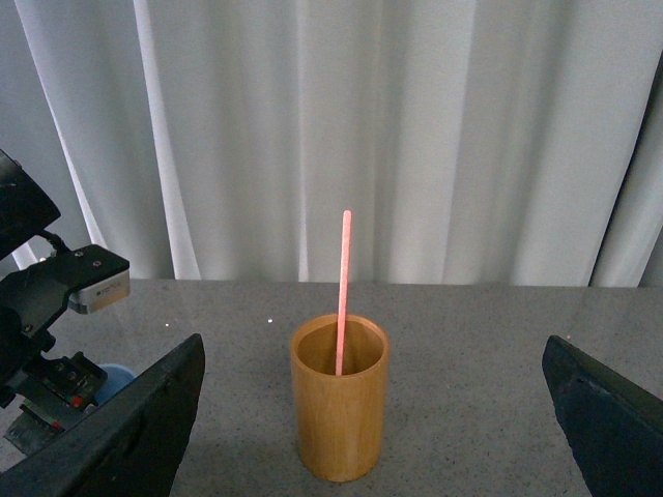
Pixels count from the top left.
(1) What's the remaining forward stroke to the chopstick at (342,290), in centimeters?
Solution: roughly 22.3 cm
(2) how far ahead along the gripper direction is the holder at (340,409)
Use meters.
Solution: roughly 0.139 m
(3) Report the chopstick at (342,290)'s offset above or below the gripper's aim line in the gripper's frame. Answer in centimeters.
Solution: down 14.0 cm
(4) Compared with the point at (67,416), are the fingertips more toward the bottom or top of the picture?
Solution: top
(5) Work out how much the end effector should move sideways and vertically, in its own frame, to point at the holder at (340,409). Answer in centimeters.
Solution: left 0.2 cm; down 19.3 cm
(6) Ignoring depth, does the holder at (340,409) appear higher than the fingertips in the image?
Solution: no
